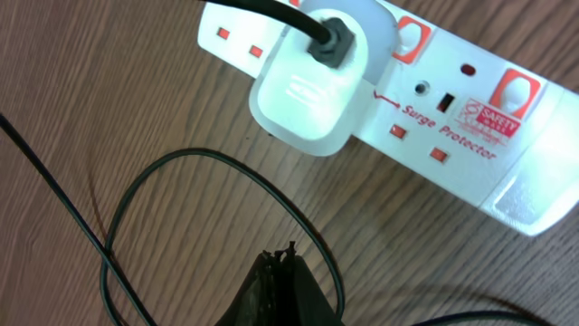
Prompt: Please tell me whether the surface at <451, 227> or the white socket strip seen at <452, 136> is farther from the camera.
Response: the surface at <451, 227>

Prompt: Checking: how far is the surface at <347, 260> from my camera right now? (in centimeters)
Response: 19.0 cm

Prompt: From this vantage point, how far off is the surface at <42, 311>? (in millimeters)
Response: 280 mm

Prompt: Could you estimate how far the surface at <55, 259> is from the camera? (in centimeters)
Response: 26.4 cm

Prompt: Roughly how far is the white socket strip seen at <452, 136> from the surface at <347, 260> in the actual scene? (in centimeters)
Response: 10.0 cm

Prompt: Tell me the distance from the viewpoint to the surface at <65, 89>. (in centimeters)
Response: 23.2 cm

